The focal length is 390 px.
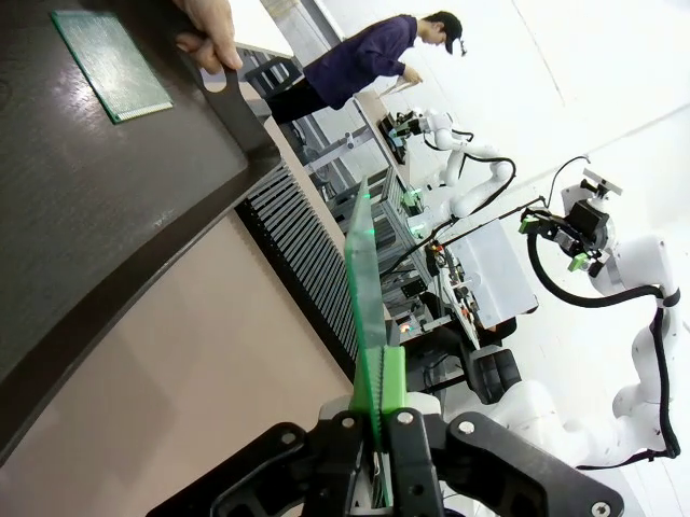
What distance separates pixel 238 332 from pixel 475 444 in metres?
0.333

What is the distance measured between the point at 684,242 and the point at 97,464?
16.748 ft

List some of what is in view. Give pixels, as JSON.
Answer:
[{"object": "held PCB", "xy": [366, 312]}]

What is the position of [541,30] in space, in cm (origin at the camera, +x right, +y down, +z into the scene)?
(200.4, -238.2, 312.7)

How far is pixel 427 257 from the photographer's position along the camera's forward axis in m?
2.478

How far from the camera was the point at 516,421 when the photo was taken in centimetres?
67.2

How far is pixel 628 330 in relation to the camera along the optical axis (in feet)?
10.875

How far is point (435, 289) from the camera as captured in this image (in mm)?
2554

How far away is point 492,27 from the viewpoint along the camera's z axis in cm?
322.7

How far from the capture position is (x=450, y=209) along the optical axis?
7.469ft

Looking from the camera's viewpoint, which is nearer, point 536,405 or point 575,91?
point 536,405

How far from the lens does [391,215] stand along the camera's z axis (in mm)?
2203

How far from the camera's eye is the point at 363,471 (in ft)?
0.312

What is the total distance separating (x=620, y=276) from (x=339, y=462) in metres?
0.702

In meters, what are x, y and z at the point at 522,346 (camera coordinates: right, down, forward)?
(1.851, 0.857, 3.743)

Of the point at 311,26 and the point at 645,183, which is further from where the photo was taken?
the point at 645,183

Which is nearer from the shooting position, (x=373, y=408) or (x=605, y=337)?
(x=373, y=408)

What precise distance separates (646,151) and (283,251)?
4750 millimetres
